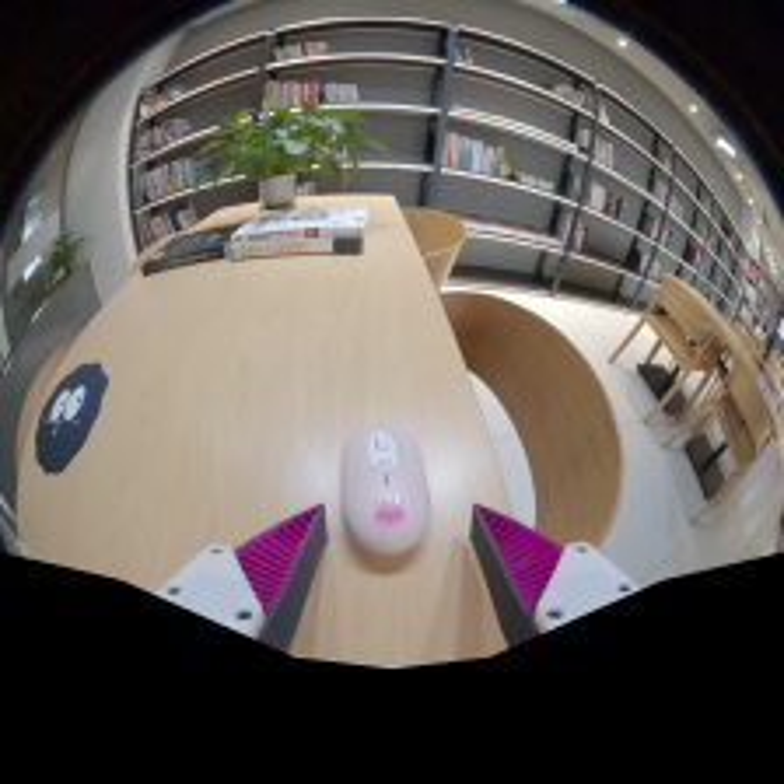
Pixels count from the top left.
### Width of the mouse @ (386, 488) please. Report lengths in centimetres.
Best guess: 5.5 centimetres.

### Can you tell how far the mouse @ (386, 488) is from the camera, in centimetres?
It's roughly 18.6 centimetres from the lens.

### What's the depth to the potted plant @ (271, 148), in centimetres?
Maybe 46.3 centimetres.

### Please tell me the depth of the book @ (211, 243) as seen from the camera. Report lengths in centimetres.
Roughly 51.6 centimetres.

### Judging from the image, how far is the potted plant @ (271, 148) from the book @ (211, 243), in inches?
~9.8 inches

